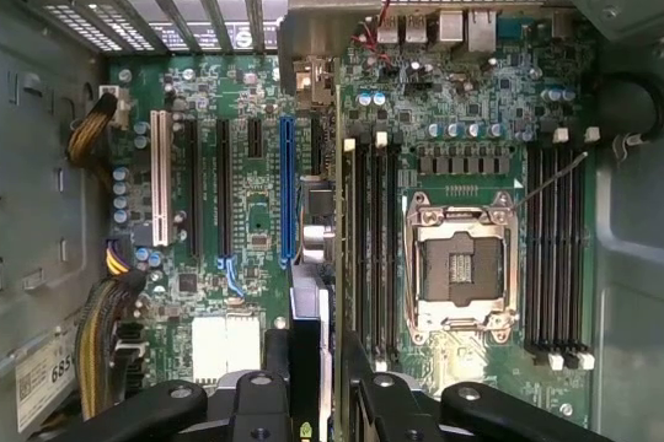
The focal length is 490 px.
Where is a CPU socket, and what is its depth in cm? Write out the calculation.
Location: (461, 247)
Endpoints: (460, 207), (462, 330)
Apparent size = √((462 - 460)² + (330 - 207)²) = 123 px
Actual size ≈ 8.2 cm
Depth = focal length · actual size / apparent size = 490 · 8.2 / 123 = 32.7 cm
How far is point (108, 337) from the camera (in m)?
0.245
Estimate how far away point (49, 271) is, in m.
0.249
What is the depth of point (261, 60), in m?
0.314
